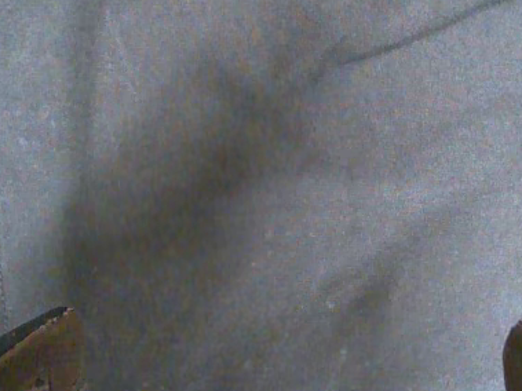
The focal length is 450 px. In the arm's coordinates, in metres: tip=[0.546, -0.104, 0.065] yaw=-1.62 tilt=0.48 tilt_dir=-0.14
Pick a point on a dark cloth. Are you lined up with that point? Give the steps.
Dark cloth: at (316, 146)
Where the gripper would land: (286, 273)
Error right in the picture ≈ 0.011 m
Error up in the picture ≈ 0.046 m
Picture right, in the arm's axes = (cos(yaw), sin(yaw)) = (cos(-1.62), sin(-1.62)) = (-0.049, -0.999)
Picture up, in the arm's axes = (-sin(yaw), cos(yaw)) = (0.999, -0.049)
Move = error right * picture right + error up * picture up = 0.011 * (-0.049, -0.999) + 0.046 * (0.999, -0.049) = (0.045, -0.013) m
New position = tip + move = (0.546, -0.104) + (0.045, -0.013) = (0.591, -0.117) m
Distance to move = sqrt(0.045^2 + (-0.013)^2) = 0.047 m
Lined up (within 0.02 m)? 0.047 >= 0.02, so no
